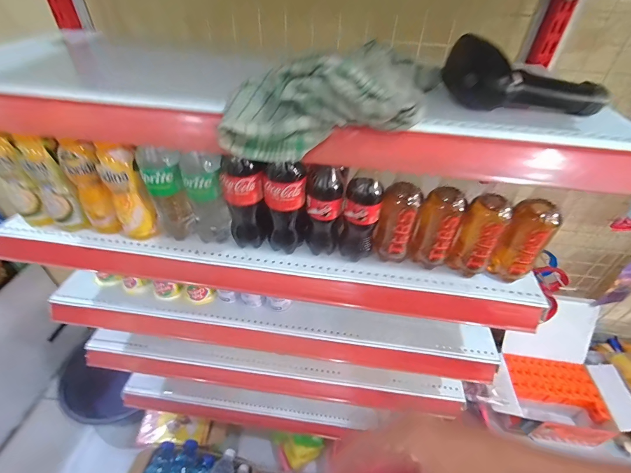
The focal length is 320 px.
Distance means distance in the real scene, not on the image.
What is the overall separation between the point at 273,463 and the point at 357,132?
3.894 feet

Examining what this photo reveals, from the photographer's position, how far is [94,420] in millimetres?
1232

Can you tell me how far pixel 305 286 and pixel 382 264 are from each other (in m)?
0.127

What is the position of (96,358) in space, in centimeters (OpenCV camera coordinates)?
(-51.6, 28.7, 76.4)

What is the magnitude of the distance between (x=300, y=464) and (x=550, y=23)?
1.280 m

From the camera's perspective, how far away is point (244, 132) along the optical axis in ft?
1.023

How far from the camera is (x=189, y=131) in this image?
38.0 centimetres

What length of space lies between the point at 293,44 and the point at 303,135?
407 mm

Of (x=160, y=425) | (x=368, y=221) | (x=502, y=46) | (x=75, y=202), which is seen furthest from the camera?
(x=160, y=425)

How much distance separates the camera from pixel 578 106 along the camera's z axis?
35.9 cm

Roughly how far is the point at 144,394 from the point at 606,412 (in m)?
1.288

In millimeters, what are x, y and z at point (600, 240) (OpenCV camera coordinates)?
(805, 12, 915)

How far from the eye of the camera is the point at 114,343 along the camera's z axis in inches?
30.95

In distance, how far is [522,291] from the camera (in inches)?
19.17

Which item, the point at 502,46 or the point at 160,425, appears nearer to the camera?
the point at 502,46

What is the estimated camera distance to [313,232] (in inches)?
19.69

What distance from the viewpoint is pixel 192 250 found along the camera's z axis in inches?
20.64

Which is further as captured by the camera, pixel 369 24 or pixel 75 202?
pixel 369 24

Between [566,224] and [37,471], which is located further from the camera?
[37,471]

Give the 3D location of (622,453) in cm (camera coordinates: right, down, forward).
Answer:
(85.2, 60.0, 89.9)

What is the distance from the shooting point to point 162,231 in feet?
1.742

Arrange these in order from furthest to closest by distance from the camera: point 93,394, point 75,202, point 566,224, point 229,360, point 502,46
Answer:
point 93,394 → point 566,224 → point 229,360 → point 502,46 → point 75,202

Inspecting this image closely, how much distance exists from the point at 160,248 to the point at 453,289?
467mm
